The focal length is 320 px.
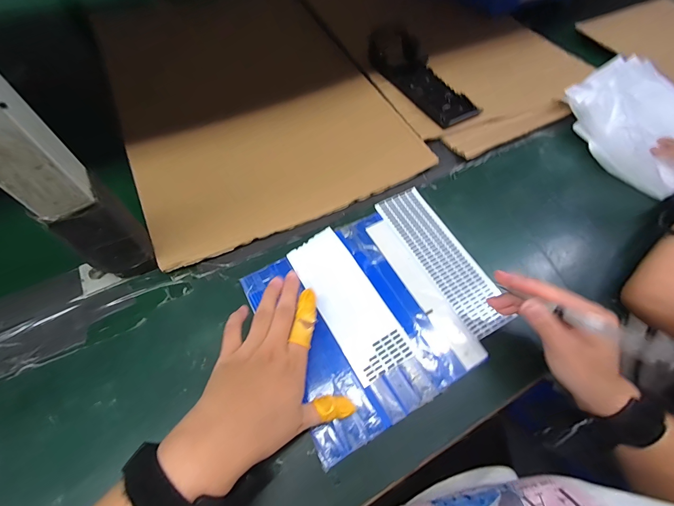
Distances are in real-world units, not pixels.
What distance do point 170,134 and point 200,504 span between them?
0.479 meters

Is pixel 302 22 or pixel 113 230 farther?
pixel 302 22

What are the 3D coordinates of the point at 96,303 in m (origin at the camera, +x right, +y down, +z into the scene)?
(-0.259, 0.055, 0.346)

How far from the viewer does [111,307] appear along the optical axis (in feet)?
1.133

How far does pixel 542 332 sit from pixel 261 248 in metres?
0.301

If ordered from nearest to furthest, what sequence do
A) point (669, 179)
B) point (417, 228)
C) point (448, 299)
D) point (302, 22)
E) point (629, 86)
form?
point (448, 299)
point (417, 228)
point (669, 179)
point (629, 86)
point (302, 22)

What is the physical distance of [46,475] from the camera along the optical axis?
0.268m

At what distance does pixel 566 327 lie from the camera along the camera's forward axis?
27.4cm

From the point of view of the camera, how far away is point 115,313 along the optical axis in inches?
13.48

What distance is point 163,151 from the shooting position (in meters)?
0.466

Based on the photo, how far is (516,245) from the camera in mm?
407

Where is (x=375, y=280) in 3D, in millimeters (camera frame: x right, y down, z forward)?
(43, 31, 361)

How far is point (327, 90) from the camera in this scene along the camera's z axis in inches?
21.94

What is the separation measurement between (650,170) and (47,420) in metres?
0.776

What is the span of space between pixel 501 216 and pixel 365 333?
0.248 m

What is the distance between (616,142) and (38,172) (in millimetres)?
675

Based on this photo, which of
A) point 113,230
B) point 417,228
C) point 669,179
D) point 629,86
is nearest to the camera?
point 113,230

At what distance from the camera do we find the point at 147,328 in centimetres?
33.8

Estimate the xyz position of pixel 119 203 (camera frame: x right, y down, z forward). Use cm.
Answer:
(-21.6, -4.9, 31.8)

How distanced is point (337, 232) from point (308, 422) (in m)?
0.210

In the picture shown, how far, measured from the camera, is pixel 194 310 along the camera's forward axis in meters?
0.350

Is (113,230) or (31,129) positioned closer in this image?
(31,129)

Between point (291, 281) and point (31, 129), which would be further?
point (291, 281)
